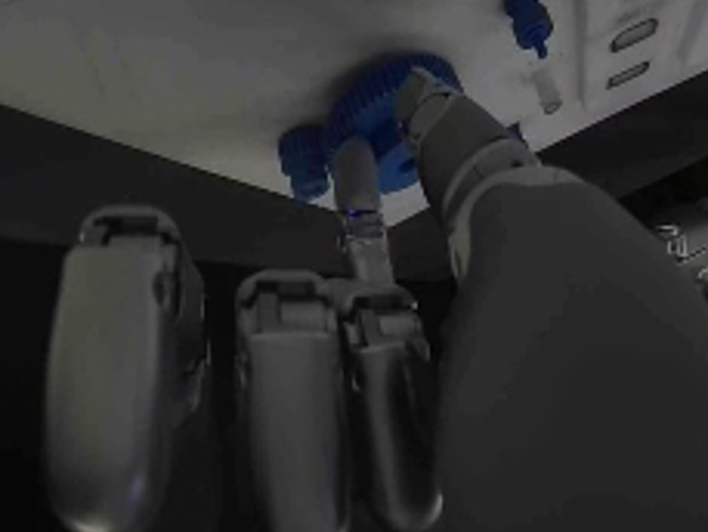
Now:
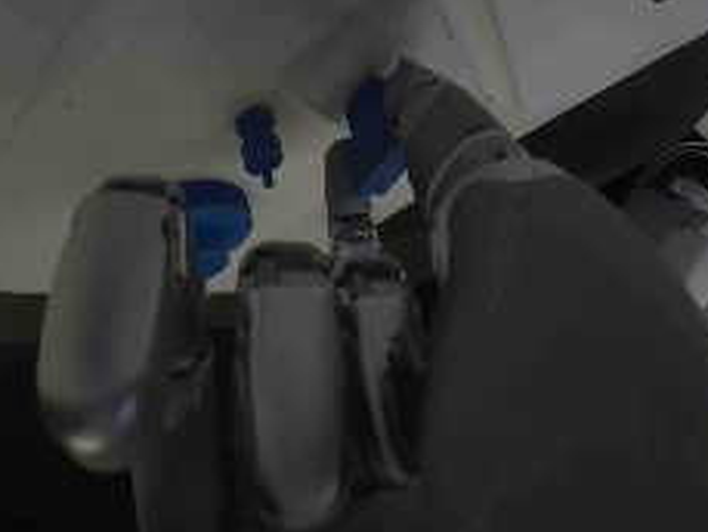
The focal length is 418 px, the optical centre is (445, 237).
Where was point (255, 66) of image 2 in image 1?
out of view
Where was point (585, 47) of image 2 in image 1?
out of view
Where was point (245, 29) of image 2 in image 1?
out of view
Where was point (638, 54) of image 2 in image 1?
out of view
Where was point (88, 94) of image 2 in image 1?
out of view
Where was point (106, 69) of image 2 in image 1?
out of view
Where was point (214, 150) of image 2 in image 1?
[474, 20]
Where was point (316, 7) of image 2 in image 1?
out of view
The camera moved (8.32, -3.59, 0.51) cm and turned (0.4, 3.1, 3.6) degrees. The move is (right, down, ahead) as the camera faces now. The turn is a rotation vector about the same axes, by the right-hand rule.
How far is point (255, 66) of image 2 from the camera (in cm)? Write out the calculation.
In image 1: out of view, so can't triangulate
Depth by eye ~ 11.4 cm
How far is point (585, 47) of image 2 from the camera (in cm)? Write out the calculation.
In image 1: out of view, so can't triangulate
Depth by eye ~ 18.4 cm
